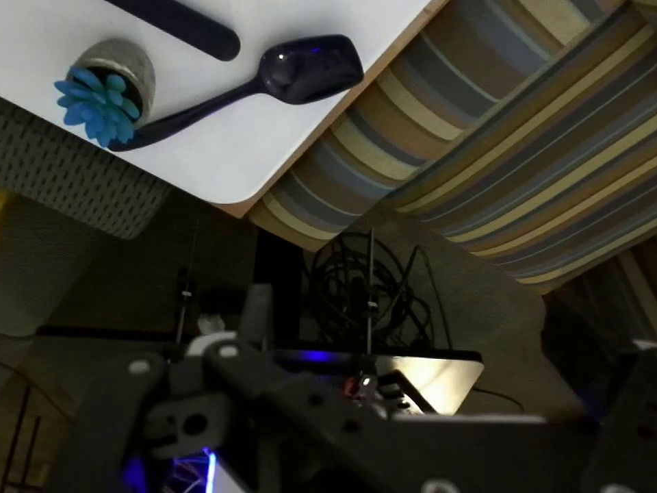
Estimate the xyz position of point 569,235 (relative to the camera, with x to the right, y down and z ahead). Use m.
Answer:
(0.423, -0.020, 0.888)

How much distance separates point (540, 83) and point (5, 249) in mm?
978

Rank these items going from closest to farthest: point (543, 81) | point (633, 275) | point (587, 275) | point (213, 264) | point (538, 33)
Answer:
point (538, 33) → point (543, 81) → point (633, 275) → point (587, 275) → point (213, 264)

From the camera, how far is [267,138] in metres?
0.46

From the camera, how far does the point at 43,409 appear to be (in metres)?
2.29

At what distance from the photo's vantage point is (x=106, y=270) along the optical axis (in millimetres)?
1691

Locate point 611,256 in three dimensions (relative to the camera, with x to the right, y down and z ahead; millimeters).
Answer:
(550, 19, 985)

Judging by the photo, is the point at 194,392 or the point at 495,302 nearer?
the point at 194,392

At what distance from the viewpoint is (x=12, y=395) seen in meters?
2.17

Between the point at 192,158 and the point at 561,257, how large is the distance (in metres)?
0.74

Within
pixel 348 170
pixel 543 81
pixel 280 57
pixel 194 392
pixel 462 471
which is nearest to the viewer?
pixel 462 471

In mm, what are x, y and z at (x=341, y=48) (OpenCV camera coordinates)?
(10, -143, 364)

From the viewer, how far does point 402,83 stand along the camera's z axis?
0.47 metres

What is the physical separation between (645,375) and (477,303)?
1782 millimetres

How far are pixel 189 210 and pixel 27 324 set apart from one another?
1.723 ft

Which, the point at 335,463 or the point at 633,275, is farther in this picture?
the point at 633,275

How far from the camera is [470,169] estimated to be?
2.537ft

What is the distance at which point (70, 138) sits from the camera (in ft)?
1.81

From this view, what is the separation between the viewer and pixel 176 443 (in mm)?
111

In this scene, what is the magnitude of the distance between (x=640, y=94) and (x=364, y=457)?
0.77 metres

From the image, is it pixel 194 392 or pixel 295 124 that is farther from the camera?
pixel 295 124

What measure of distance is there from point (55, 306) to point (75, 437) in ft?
4.10

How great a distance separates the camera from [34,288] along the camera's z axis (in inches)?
41.81
